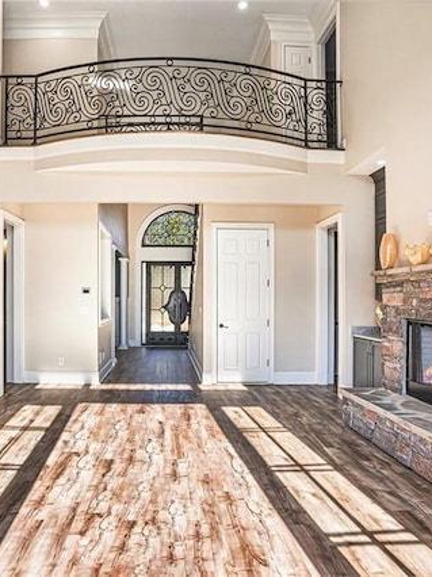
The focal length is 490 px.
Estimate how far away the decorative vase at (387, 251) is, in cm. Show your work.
Edge pixels: (388, 232), (388, 269)
Physical span ≈ 36.7 cm
Apparent span = 269 - 232 = 37 px
Depth = focal length * physical span / apparent span = 490 * 36.7 / 37 = 486.0 cm
